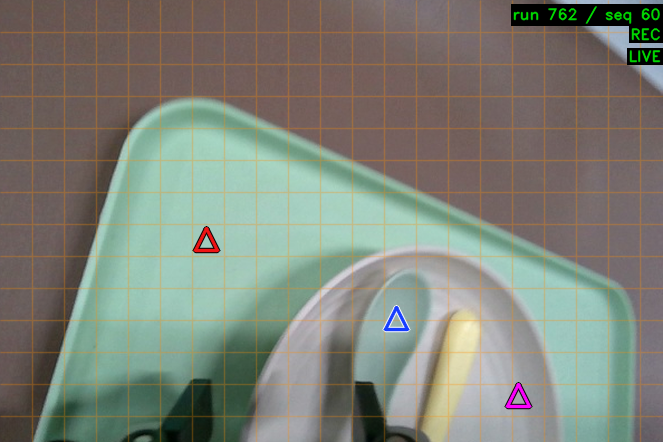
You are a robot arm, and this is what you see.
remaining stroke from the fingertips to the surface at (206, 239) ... 2.2 cm
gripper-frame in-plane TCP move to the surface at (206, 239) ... 3.3 cm left / 6.7 cm up
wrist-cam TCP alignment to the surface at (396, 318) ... 5.3 cm right / 2.7 cm up
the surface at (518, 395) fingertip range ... 15.8 cm
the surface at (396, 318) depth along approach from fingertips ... 5.0 cm
